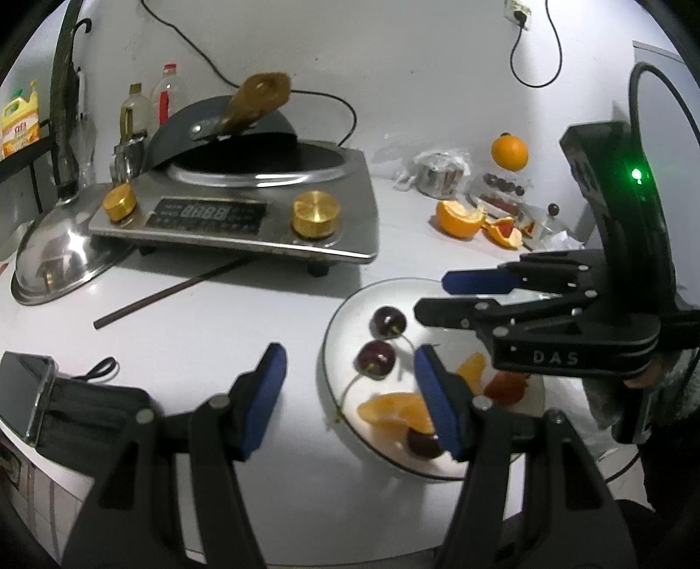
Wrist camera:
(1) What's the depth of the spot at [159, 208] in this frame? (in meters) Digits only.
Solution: 0.217
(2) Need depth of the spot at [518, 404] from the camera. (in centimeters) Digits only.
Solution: 16.9
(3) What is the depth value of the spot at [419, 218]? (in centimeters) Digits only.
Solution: 47.1
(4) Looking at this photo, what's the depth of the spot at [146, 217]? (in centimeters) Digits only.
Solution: 20.8
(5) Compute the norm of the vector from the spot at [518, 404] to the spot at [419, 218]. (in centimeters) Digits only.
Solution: 37.2
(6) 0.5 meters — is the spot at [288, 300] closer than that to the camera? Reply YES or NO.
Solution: YES
